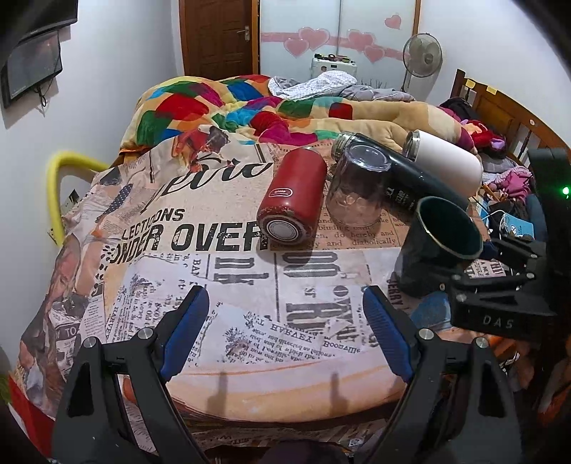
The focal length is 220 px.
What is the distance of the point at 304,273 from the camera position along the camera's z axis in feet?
0.717

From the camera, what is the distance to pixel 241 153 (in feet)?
1.550

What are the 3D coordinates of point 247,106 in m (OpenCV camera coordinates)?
(-0.145, -0.468, 0.727)

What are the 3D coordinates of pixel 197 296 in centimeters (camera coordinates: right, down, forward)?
(-4.3, 3.2, 9.6)

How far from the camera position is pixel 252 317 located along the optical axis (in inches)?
7.48

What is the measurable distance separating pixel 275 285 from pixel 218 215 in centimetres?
11.9

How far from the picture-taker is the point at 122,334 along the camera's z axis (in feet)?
0.566

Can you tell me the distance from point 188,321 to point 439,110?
2.814ft

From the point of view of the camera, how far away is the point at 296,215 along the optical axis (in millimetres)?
196

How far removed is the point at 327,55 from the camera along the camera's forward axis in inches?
54.84

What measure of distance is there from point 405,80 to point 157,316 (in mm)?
2153

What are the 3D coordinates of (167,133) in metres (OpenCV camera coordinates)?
(-0.333, -0.270, 0.507)

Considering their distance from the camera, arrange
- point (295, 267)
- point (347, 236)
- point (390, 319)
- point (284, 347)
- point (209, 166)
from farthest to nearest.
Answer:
1. point (209, 166)
2. point (347, 236)
3. point (295, 267)
4. point (284, 347)
5. point (390, 319)

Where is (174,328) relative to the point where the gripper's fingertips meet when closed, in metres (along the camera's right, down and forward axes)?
(-0.044, 0.004, -0.058)

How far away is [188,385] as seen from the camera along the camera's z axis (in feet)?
0.475

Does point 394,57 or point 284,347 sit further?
point 394,57

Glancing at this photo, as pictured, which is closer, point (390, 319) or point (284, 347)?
point (390, 319)

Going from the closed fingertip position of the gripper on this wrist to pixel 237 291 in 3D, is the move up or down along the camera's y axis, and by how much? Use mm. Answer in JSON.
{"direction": "down", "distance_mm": 26}

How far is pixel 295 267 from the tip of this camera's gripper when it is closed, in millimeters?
94

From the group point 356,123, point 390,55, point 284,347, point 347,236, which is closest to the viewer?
point 284,347

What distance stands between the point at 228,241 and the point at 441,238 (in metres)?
0.228

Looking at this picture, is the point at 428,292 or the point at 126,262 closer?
the point at 428,292

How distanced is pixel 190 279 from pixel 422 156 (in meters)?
0.342

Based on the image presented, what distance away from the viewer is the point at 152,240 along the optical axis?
24.4 cm

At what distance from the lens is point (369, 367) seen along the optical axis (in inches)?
6.23

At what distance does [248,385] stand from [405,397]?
0.151m

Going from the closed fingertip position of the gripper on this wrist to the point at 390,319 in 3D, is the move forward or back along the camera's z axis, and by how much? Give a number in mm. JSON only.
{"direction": "back", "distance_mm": 50}
